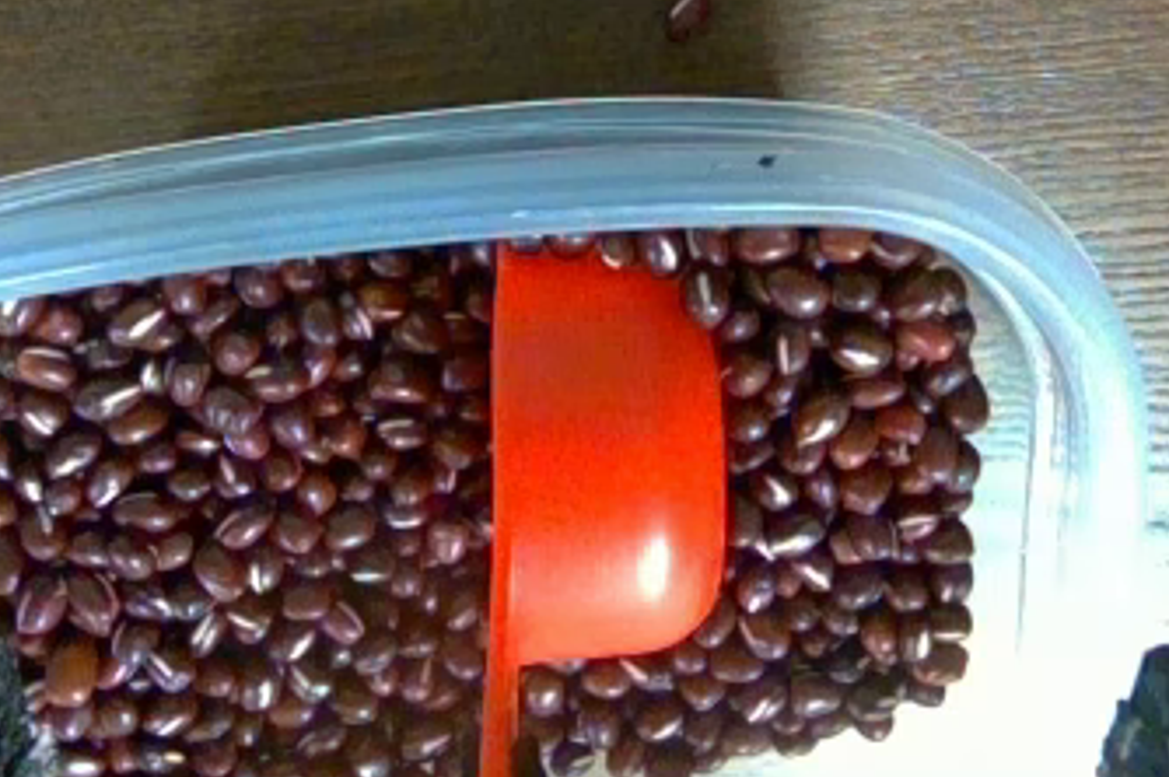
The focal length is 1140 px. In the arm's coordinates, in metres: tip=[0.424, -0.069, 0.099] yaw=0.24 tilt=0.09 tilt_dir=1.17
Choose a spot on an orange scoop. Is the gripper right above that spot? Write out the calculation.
Orange scoop: at (607, 365)
Spot straight below the gripper: (567, 444)
Error right in the image ≈ 0.005 m
Error up in the image ≈ 0.008 m
Image right, in the arm's axes = (cos(yaw), sin(yaw)) = (cos(0.24), sin(0.24)) = (0.971, 0.238)
Image up, in the arm's axes = (-sin(yaw), cos(yaw)) = (-0.238, 0.971)
Move = error right * image right + error up * image up = 0.005 * (0.971, 0.238) + 0.008 * (-0.238, 0.971) = (0.003, 0.009) m
Goal = tip + move = (0.424, -0.069) + (0.003, 0.009) = (0.427, -0.060) m
Distance to move = sqrt(0.003^2 + 0.009^2) = 0.009 m
Lined up (within 0.02 m)? 0.009 < 0.02, so yes
